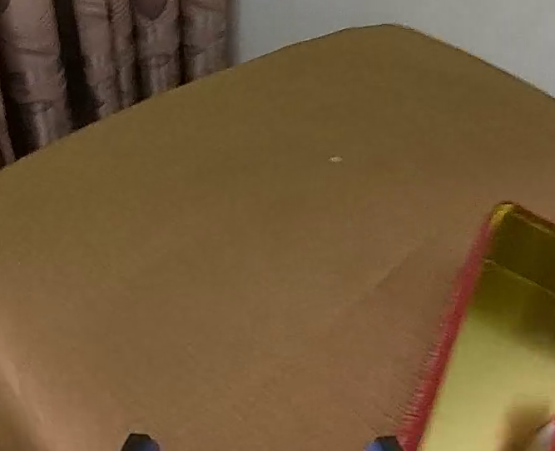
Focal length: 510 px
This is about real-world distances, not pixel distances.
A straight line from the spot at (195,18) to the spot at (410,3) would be 14 in long.
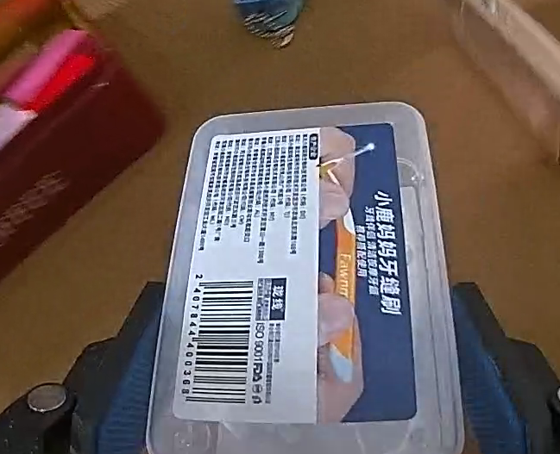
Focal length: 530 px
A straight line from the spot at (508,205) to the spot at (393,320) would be 3 in long.
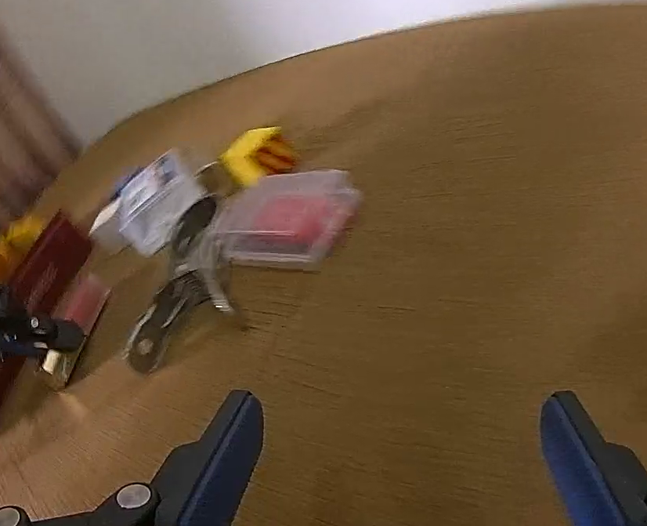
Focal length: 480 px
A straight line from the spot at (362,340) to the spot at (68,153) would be 45 in long.
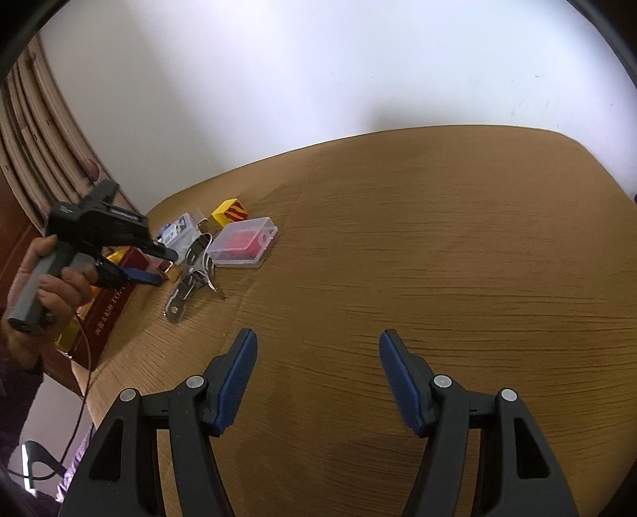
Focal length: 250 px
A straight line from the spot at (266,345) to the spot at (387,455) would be 5 in long.
